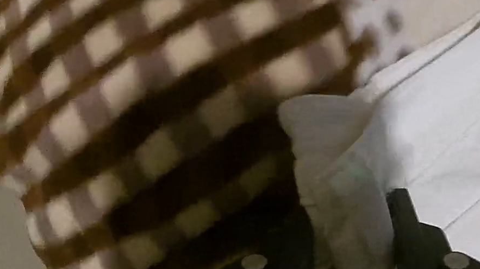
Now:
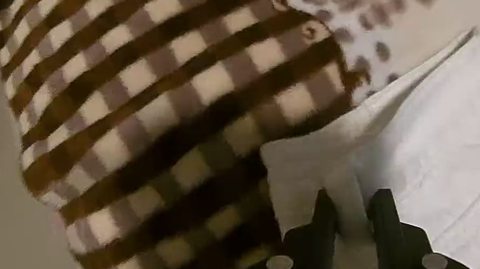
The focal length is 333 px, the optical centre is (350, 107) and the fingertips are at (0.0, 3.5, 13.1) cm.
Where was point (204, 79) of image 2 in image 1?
[178, 45]
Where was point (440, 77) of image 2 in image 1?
[459, 55]
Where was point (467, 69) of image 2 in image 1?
out of view
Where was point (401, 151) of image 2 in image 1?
[414, 139]
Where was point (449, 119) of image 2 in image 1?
[468, 102]
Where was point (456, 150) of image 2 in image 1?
[476, 136]
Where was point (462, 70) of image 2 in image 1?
out of view
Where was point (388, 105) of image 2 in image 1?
[401, 83]
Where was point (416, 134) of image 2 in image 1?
[432, 117]
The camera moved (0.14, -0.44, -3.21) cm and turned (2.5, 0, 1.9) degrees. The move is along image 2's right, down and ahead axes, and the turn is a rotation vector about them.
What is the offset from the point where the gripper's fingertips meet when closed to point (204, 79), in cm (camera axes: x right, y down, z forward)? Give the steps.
In image 1: (178, 45)
Lens distortion: too large to triangulate
Depth ≈ 16.4 cm
Right of the camera ≈ -7.7 cm
Down from the camera ≈ -1.5 cm
From the fingertips = (right, down, depth) − fingertips = (-7.7, -1.5, 16.4) − (0.0, 3.5, 13.1) = (-7.7, -5.0, 3.3) cm
Would the fingertips close on that exact spot? no
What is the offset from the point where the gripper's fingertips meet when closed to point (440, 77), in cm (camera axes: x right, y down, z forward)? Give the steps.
In image 1: (459, 55)
Lens distortion: too large to triangulate
Depth ≈ 18.9 cm
Right of the camera ≈ 5.3 cm
Down from the camera ≈ -1.7 cm
From the fingertips = (right, down, depth) − fingertips = (5.3, -1.7, 18.9) − (0.0, 3.5, 13.1) = (5.3, -5.2, 5.8) cm
Would the fingertips close on that exact spot? no
